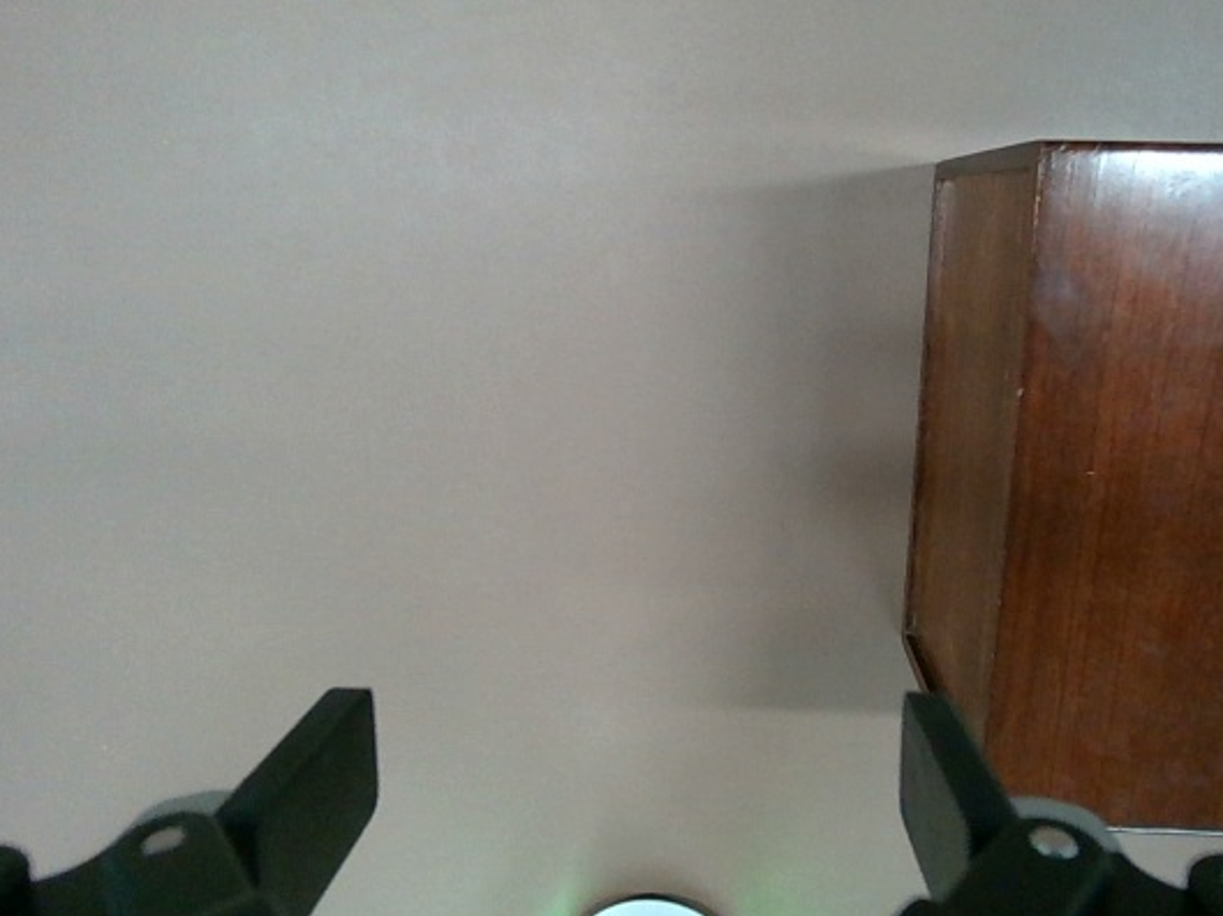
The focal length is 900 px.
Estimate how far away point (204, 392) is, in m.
0.657
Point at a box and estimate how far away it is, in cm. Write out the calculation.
Pixel: (1196, 486)
Endpoints: (1162, 825), (1180, 147)
Span in pixels = √((1180 - 1162)² + (825 - 147)²) = 678 px
Physical span ≈ 33.8 cm
Depth = focal length × physical span / span in pixels = 900 × 33.8 / 678 = 44.9 cm
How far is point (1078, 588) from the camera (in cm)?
43.5
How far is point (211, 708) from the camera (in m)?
0.710
